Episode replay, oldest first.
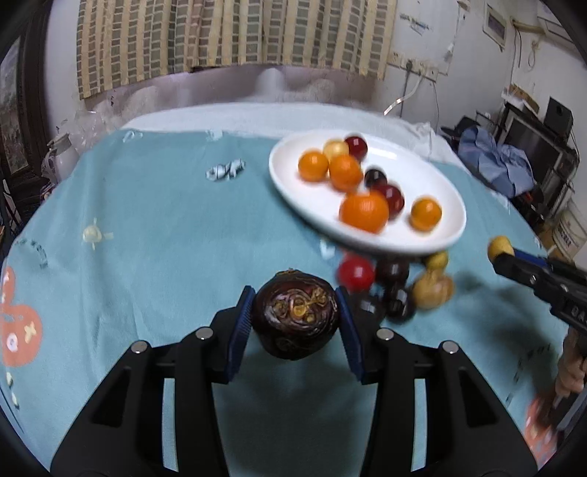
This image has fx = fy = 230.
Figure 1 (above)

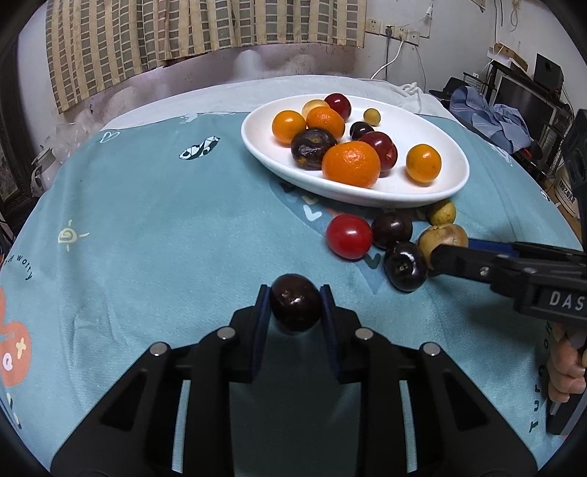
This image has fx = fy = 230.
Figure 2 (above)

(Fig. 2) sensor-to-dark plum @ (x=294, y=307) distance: 10.5 centimetres.
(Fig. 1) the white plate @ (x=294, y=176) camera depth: 26.7 centimetres.
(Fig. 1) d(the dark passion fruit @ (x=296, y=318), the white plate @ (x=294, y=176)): 20.3 centimetres.
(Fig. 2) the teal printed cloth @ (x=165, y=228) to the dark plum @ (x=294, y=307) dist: 12.8 centimetres.
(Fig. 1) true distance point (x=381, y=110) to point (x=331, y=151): 96.3 centimetres.
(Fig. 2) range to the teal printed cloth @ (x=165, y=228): 16.4 centimetres.
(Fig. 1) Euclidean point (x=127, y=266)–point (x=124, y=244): 2.9 centimetres.
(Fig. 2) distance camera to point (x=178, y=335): 11.3 centimetres.
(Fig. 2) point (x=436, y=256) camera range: 11.5 centimetres.
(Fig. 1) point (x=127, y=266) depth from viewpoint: 16.5 centimetres.
